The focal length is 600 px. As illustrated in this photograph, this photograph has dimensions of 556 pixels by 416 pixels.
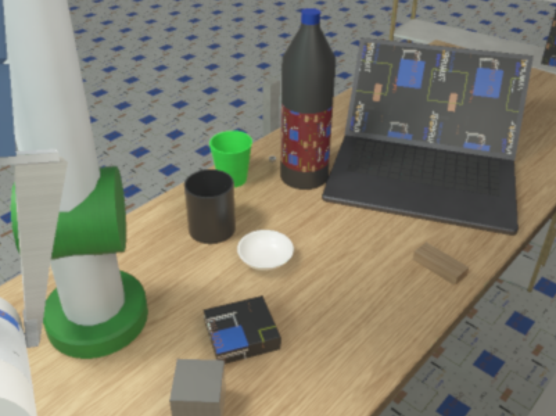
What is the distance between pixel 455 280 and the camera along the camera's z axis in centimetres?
88.6

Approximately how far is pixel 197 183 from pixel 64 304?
0.964 ft

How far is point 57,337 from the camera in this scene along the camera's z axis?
0.763 meters

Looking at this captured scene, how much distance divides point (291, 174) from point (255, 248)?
18.0 centimetres

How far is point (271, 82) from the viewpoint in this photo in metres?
2.572

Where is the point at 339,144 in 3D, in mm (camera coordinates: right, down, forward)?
(121, -126, 1189)

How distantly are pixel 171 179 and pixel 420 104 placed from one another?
169.9 centimetres

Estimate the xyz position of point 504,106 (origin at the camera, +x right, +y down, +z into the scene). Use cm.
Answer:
(42.1, -19.1, 112.8)

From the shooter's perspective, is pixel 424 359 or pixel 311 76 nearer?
pixel 424 359

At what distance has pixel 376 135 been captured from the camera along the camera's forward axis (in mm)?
1183

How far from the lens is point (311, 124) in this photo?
987 millimetres

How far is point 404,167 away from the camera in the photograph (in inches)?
43.60

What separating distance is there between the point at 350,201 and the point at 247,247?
207 millimetres

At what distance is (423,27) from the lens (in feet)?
6.549

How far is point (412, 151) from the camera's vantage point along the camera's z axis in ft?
3.766
